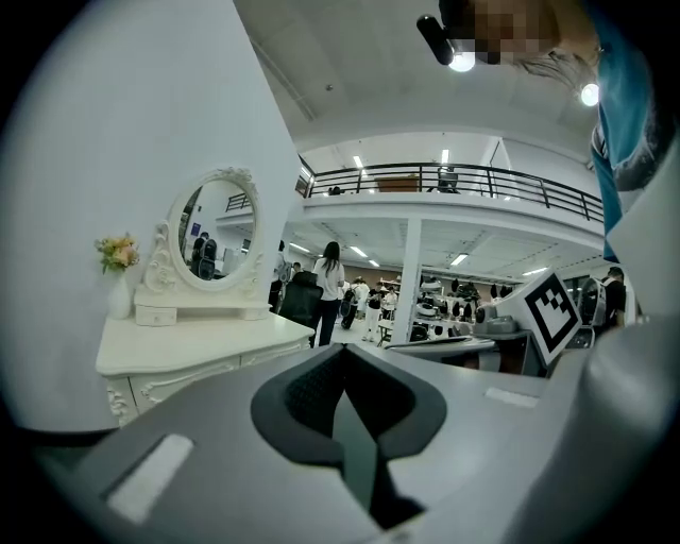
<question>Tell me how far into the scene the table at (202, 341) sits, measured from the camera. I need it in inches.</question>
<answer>17.8</answer>
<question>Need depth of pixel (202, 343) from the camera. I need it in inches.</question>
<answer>17.3</answer>
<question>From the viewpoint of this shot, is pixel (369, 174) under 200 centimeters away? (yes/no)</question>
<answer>no</answer>
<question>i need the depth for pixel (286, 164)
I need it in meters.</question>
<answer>1.056</answer>
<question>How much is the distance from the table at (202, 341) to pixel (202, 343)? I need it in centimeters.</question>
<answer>1.9</answer>
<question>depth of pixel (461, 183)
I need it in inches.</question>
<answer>95.2</answer>
